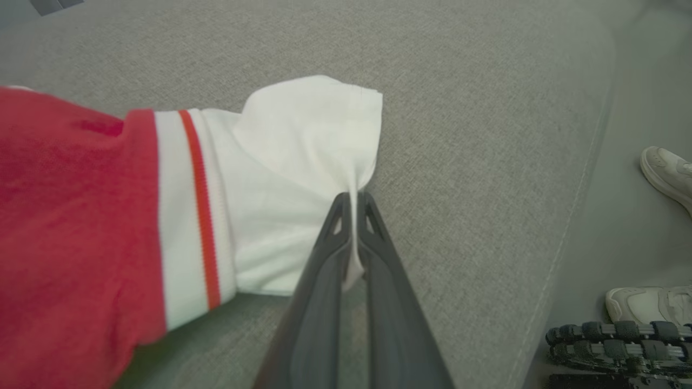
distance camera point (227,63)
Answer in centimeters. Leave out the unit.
17.0
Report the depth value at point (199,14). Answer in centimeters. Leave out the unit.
19.9
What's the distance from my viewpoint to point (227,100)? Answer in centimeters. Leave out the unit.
15.1
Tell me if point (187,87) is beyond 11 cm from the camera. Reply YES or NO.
YES.
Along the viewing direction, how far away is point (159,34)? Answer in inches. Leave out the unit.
6.7
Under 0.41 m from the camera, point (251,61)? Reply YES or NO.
YES.
